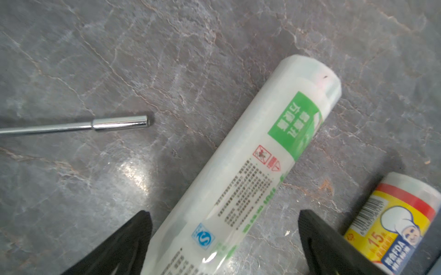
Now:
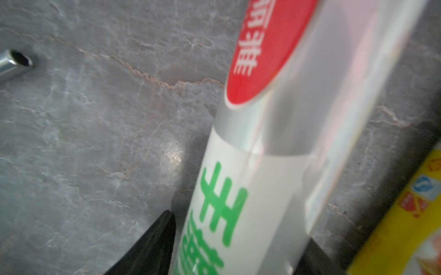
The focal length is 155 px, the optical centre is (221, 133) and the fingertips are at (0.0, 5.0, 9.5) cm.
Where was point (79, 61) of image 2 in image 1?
[182, 132]
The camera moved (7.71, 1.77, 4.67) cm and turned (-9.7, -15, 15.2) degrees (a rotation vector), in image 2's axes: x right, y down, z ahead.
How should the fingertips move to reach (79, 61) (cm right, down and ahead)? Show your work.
In image 1: (182, 132)
Lens distortion: small
Corrected for the turn = (182, 132) rotated by (9.7, 15, -15.2) degrees = (220, 111)
Shift in x = 220 − 79 = 141 px
Pixels from centre = 220 − 221 = -1 px
Depth = (focal length × move right − pixels from centre × move ahead) / shift = (155 × 7.71 − (-1) × 4.67) / 141 = (1195.05 − (-4.67)) / 141 = 1199.72 / 141 = 8.5 cm
Right of the camera ≈ -7.9 cm
Down from the camera ≈ -3.7 cm
Offset = (right, down, depth) − fingertips = (-7.9, -3.7, 8.5) − (0.0, 5.0, 9.5) = (-7.9, -8.7, -1.0) cm
Is that point where the fingertips would close? no
